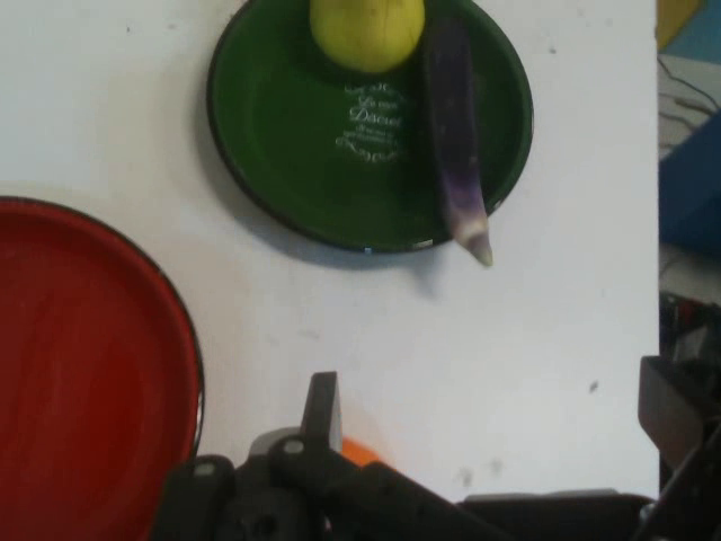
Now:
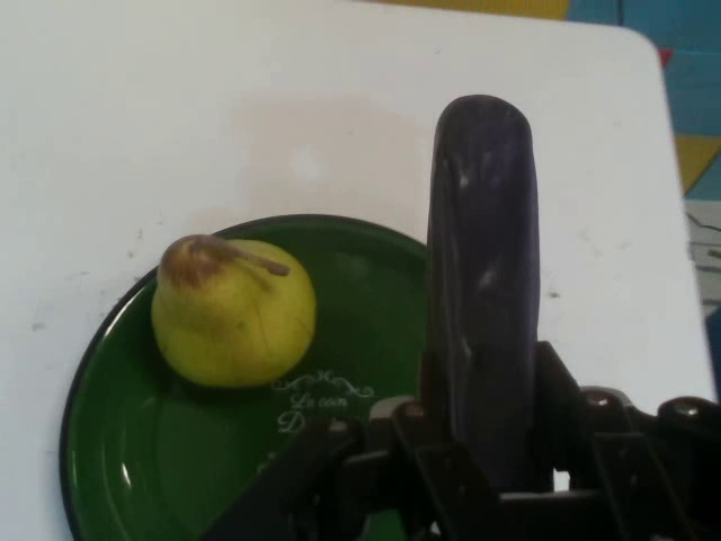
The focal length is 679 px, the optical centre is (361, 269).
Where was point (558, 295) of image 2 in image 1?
[554, 52]
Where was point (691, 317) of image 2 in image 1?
[649, 78]
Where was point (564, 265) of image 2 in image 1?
[564, 32]
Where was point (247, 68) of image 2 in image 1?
out of view
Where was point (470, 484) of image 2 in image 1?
on the gripper
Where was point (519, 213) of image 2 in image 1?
out of view
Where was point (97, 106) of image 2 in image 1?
out of view
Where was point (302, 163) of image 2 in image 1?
out of view
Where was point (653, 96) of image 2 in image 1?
out of view
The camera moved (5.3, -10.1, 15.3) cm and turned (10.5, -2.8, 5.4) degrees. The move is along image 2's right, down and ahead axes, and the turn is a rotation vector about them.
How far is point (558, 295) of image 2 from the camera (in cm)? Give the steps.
Same point in image 1: (554, 52)
Lens distortion: small
With the camera's turn undone = (554, 52) rotated by (-10.5, 2.8, -5.4) degrees = (566, 163)
Shift in y = 163 - 295 = -132 px
Pixels from centre = 163 - 269 = -106 px
Depth = (focal length * move down - pixels from centre * move ahead) / shift = (679 * (-10.1) - (-106) * 15.3) / (-132) = (-6857.9 - (-1621.8)) / (-132) = -5236.1 / (-132) = 39.7 cm
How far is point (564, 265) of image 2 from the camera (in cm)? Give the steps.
Same point in image 1: (564, 32)
Lens distortion: small
With the camera's turn undone = (564, 32) rotated by (-10.5, 2.8, -5.4) degrees = (573, 143)
Shift in y = 143 - 265 = -122 px
Pixels from centre = 143 - 269 = -126 px
Depth = (focal length * move down - pixels from centre * move ahead) / shift = (679 * (-10.1) - (-126) * 15.3) / (-122) = (-6857.9 - (-1927.8)) / (-122) = -4930.1 / (-122) = 40.4 cm
